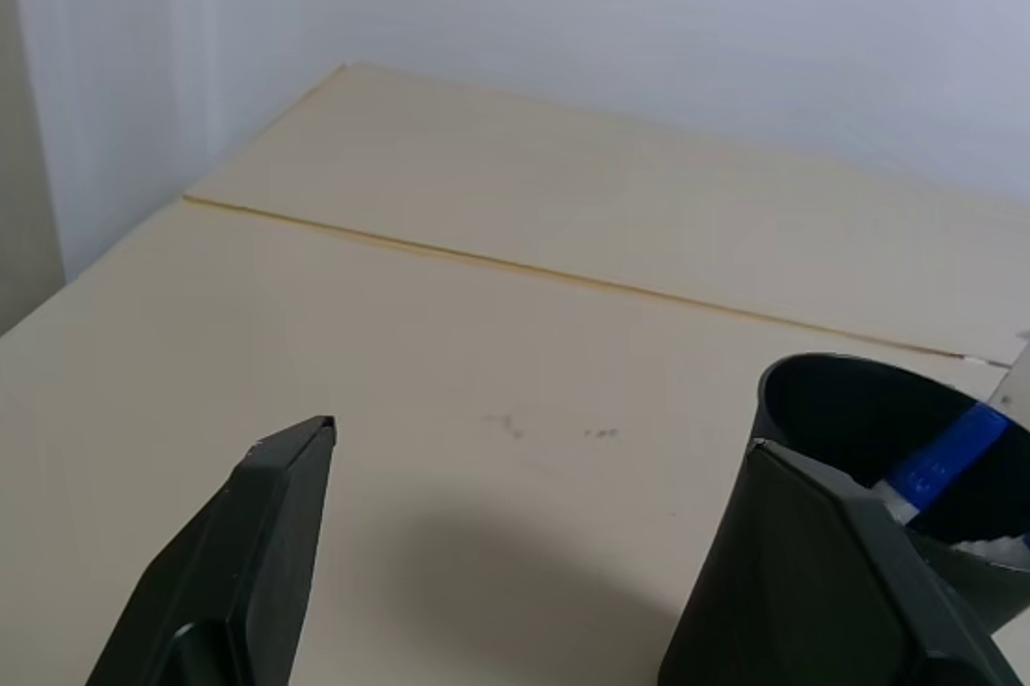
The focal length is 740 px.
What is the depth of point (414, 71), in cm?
88.3
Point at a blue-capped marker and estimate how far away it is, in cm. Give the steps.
Pixel: (945, 463)
Edge pixels: (902, 498), (992, 408)
Span in the image = sqrt((992 - 902)**2 + (498 - 408)**2) = 127 px
Real span ~ 3.3 cm
Depth = focal length * real span / span in the image = 740 * 3.3 / 127 = 19.2 cm
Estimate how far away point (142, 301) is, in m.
0.391
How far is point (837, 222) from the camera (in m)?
0.704
